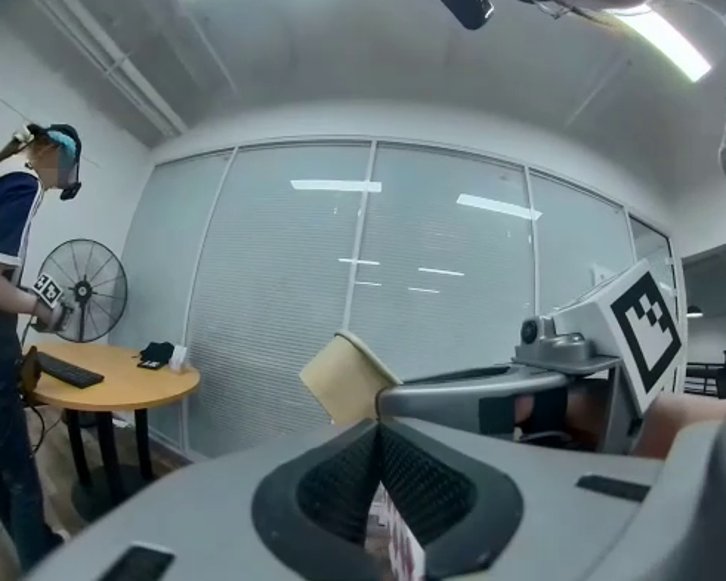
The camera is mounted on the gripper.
In this photo, of the container at pixel (342, 376) and point (395, 305), the more distant one is point (395, 305).
From where the picture was taken, point (451, 139) is about 4.4 feet away.
Relative to the camera, point (365, 266) sits at a depth of 4.0 feet.
Point (370, 170) lies at roughly 4.4 feet from the camera.
Point (448, 161) has a depth from the camera of 4.3 feet.
Point (482, 216) appears at a camera distance of 4.0 feet.
The distance from the camera to point (315, 269) is 4.1 feet.
From point (365, 266) to the container at pixel (342, 376) it is 3.6 feet.
